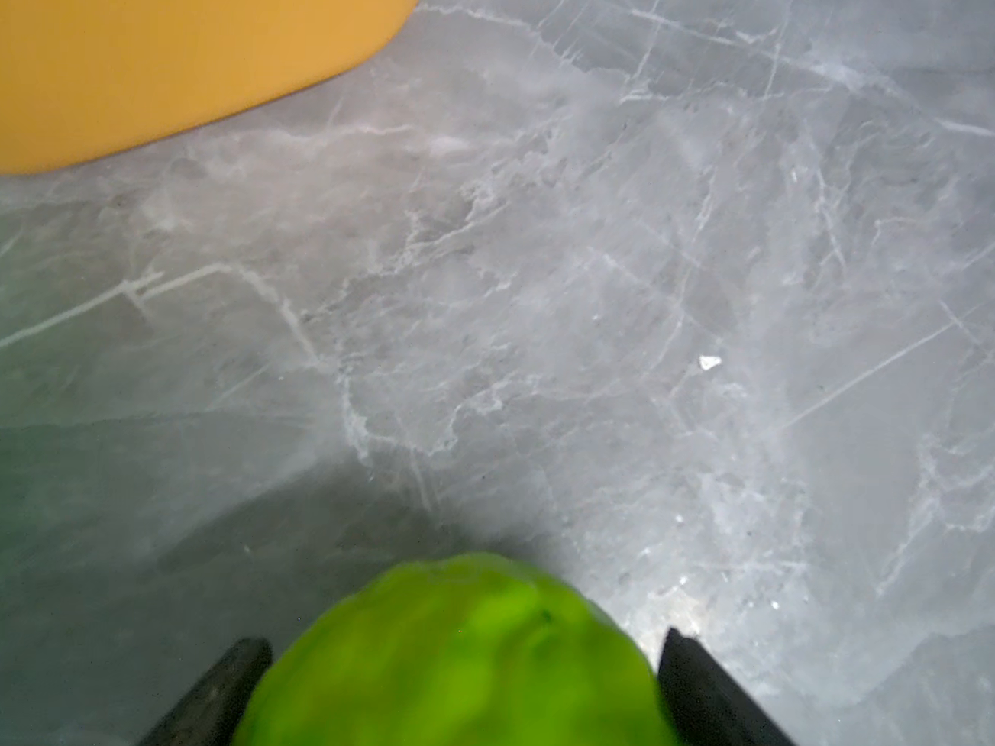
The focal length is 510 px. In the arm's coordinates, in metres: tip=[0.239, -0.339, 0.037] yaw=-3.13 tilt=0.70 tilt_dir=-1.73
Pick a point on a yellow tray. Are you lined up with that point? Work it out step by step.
Yellow tray: pixel (14, 41)
Where the gripper would land if it went straight down: (461, 629)
Error right in the picture: about -0.082 m
Error up in the picture: about 0.100 m
Picture right, in the arm's axes = (cos(yaw), sin(yaw)) = (cos(-3.13), sin(-3.13)) = (-1.000, -0.012)
Picture up, in the arm's axes = (-sin(yaw), cos(yaw)) = (0.012, -1.000)
Move = error right * picture right + error up * picture up = -0.082 * (-1.000, -0.012) + 0.100 * (0.012, -1.000) = (0.083, -0.099) m
Target = tip + move = (0.239, -0.339) + (0.083, -0.099) = (0.322, -0.438) m
Length of the move = sqrt(0.083^2 + (-0.099)^2) = 0.129 m
Lined up (within 0.02 m)? 0.129 >= 0.02, so no
